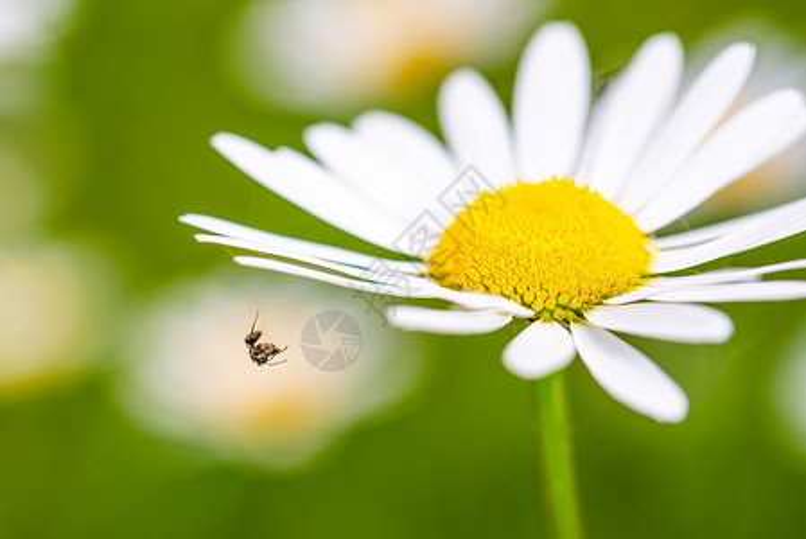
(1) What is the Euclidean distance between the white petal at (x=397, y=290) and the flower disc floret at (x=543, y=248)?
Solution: 0.013 meters
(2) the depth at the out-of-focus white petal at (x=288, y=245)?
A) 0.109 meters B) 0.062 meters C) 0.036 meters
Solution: A) 0.109 meters
